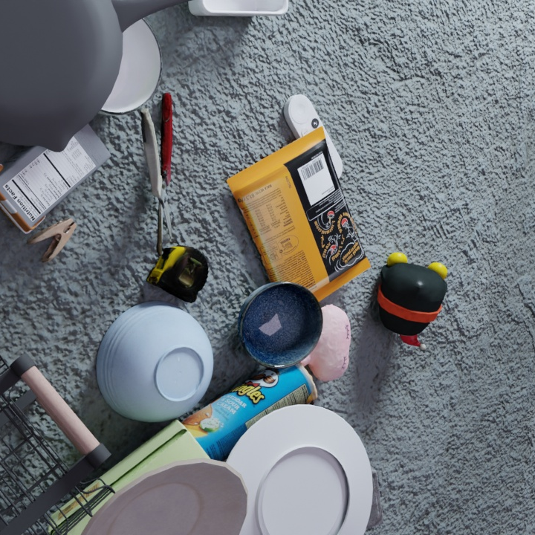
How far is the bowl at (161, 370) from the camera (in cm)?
81.6
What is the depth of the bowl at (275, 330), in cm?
89.7
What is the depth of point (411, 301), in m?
0.964
